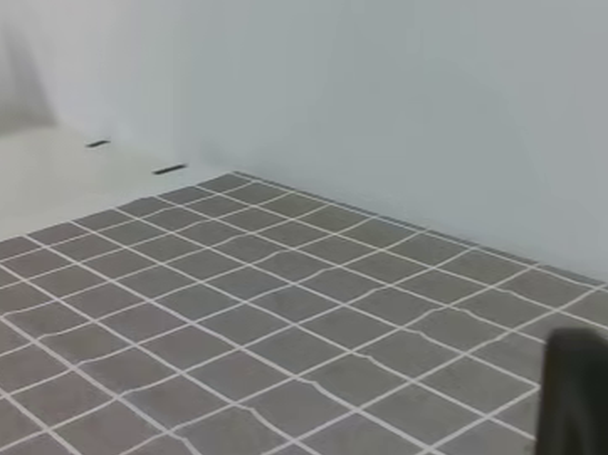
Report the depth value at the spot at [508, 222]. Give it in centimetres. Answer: 67.6
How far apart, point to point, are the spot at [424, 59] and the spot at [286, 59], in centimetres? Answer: 15.0
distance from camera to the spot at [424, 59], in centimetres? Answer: 69.2
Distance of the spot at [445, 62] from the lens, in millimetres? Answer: 678
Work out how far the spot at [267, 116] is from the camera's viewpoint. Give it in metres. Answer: 0.845
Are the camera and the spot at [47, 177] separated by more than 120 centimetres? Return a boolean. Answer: false
